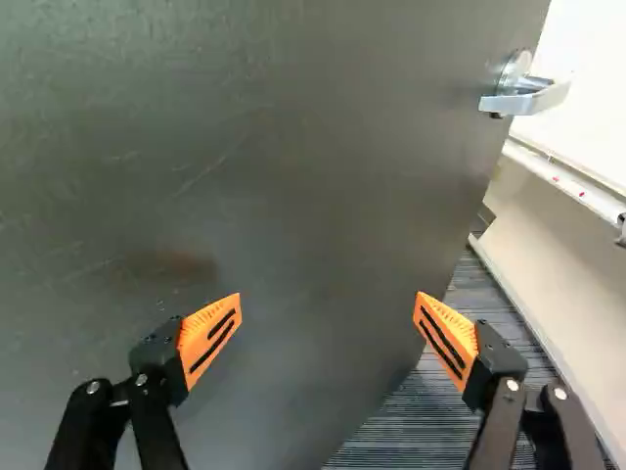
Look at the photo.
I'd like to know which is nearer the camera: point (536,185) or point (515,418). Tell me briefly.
The nearer one is point (515,418).
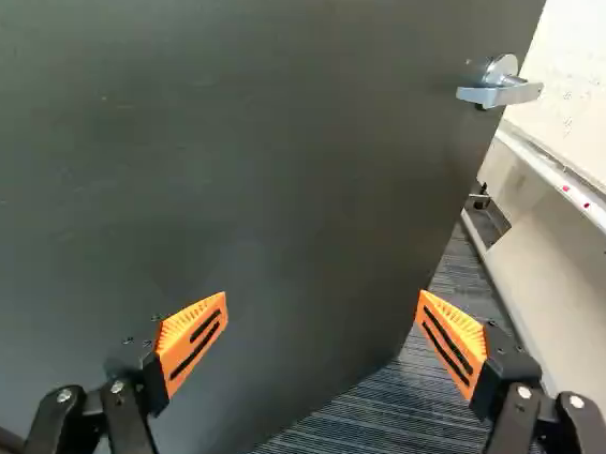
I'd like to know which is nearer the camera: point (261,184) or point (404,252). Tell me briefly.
The nearer one is point (261,184).
